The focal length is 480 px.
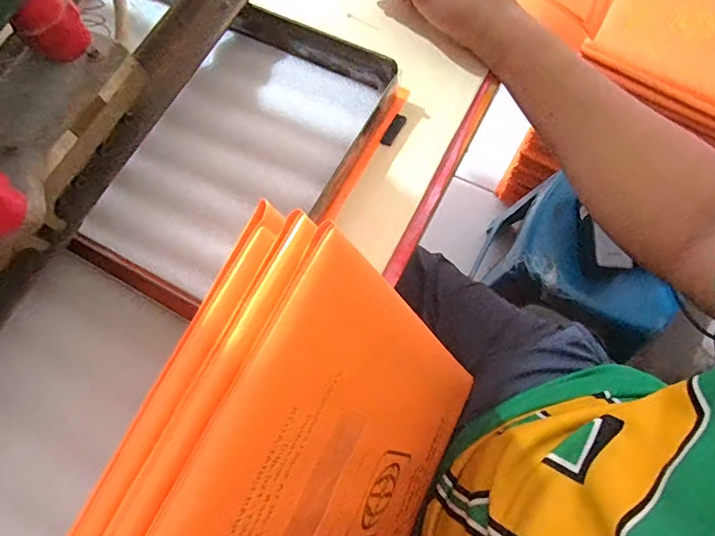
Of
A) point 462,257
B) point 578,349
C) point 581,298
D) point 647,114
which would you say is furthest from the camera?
point 462,257

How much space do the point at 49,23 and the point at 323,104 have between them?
206 millimetres

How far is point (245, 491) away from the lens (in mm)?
215

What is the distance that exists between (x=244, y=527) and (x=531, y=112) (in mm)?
380

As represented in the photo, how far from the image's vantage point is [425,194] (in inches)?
15.65

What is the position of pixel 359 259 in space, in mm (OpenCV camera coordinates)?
(1, -4, 233)

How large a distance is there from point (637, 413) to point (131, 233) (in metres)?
0.395

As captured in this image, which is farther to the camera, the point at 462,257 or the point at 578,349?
the point at 462,257

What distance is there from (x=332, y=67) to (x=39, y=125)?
239mm

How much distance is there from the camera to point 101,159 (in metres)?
0.354

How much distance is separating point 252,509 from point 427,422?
0.221 m

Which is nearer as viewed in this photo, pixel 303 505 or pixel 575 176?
pixel 303 505

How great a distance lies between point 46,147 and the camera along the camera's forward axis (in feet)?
0.963

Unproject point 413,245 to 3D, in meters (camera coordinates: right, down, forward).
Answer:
(0.046, -0.019, 0.388)

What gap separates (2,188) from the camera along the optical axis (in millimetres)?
256

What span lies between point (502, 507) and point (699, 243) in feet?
0.793

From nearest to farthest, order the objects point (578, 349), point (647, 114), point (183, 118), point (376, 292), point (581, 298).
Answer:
point (376, 292)
point (647, 114)
point (183, 118)
point (578, 349)
point (581, 298)

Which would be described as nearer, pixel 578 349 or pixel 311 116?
pixel 311 116

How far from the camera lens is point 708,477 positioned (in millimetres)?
236

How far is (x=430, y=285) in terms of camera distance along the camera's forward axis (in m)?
0.516

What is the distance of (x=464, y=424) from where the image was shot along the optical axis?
1.554ft

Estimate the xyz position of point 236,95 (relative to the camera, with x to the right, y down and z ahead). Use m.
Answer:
(-0.109, -0.155, 0.427)

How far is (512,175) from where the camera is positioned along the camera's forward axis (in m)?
1.185
